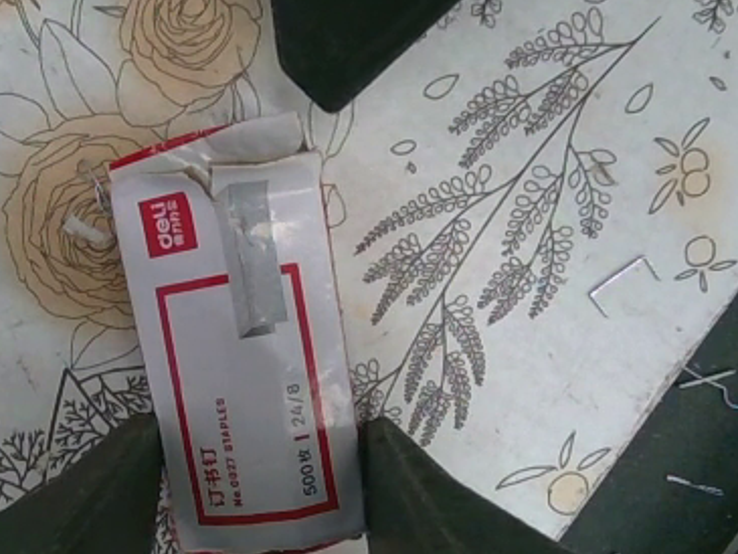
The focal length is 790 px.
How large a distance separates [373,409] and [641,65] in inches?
3.20

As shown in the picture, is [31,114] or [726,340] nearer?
[31,114]

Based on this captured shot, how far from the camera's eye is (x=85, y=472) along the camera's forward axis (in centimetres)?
10.6

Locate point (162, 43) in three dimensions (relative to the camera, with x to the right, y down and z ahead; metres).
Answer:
(-0.039, -0.044, 0.148)

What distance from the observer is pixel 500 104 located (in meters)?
0.153

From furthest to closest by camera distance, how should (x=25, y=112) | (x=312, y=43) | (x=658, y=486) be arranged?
(x=658, y=486)
(x=25, y=112)
(x=312, y=43)

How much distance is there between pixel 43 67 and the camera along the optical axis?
0.147 meters

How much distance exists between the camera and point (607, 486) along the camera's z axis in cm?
17.1

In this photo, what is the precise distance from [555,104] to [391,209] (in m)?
0.036

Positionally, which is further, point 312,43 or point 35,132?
point 35,132

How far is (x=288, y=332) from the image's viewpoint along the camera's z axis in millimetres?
131

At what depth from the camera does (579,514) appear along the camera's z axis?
0.169m

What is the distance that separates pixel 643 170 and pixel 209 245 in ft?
0.272

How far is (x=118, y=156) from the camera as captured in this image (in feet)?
0.485

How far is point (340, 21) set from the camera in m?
0.118

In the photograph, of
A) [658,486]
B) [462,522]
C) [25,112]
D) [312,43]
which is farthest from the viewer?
[658,486]

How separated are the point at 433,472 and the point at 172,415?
48mm

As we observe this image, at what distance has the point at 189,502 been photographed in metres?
0.133

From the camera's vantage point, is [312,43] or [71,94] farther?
[71,94]

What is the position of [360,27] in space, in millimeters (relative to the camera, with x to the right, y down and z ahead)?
(-1, -36, 117)

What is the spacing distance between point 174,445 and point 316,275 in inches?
1.51

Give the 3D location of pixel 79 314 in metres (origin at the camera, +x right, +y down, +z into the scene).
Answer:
(-0.056, 0.007, 0.148)

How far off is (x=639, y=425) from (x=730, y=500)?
38 millimetres
